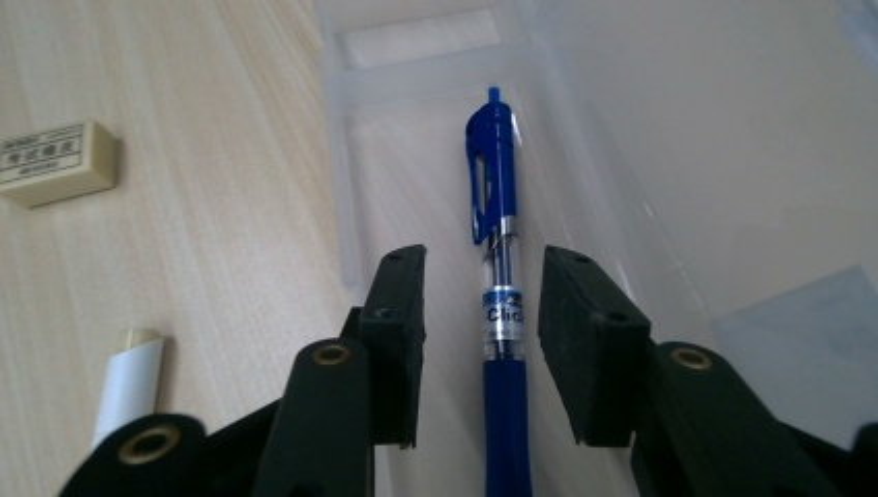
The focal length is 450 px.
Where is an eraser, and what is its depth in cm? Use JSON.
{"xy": [54, 160], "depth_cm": 15.1}
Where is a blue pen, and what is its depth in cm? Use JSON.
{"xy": [498, 177], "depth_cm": 14.3}
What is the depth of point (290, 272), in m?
0.146
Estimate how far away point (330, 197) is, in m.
0.156
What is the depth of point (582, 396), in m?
0.075
